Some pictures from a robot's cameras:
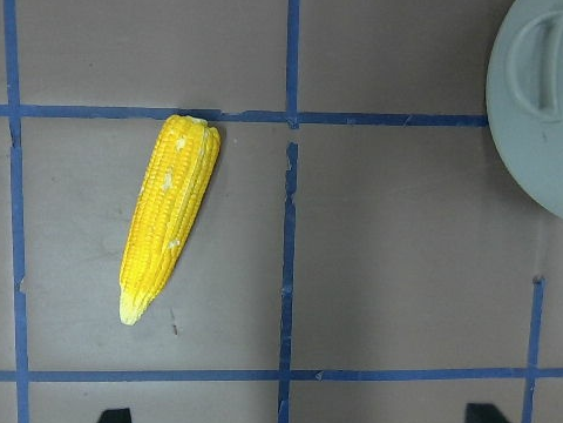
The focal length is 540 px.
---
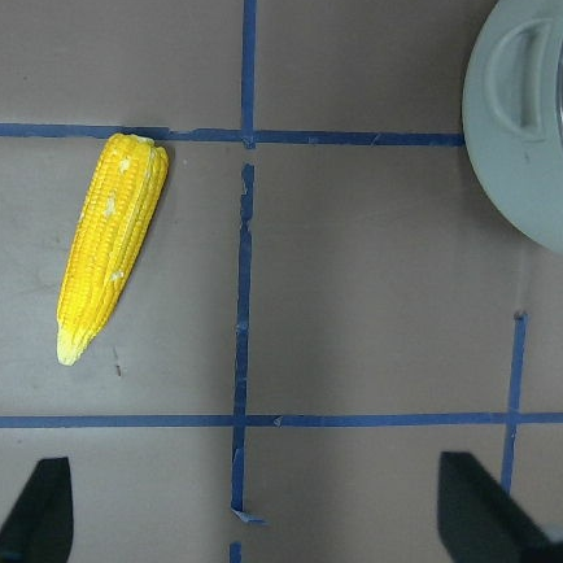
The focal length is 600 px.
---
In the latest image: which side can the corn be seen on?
left
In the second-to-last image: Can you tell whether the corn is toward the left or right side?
left
